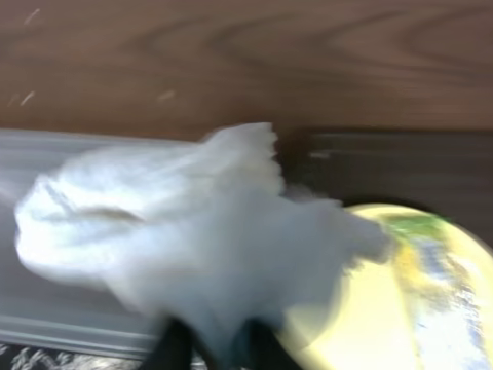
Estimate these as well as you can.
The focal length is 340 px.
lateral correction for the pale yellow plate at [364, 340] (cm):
right 11.9
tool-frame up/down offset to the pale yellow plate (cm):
down 15.5
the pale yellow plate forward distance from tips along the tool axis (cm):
11.2
